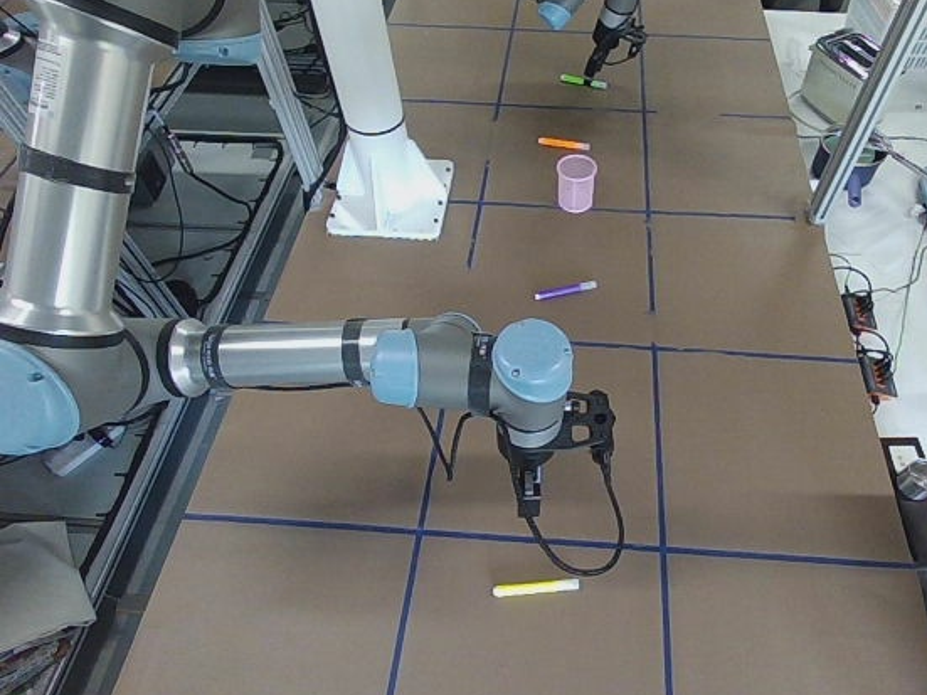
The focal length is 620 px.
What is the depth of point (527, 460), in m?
0.71
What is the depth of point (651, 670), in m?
0.91
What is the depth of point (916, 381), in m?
1.32
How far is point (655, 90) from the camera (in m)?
1.77
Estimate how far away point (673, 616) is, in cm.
95.1
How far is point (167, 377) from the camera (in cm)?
71.1
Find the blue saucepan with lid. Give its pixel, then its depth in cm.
(874, 150), 162.5 cm
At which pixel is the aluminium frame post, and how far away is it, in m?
(889, 76), 1.129 m
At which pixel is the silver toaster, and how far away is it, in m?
(838, 63), 1.770 m
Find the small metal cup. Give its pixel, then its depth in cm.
(919, 480), 108.8 cm
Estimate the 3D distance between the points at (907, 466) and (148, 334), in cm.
118.9
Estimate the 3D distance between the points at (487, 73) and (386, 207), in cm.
66.7
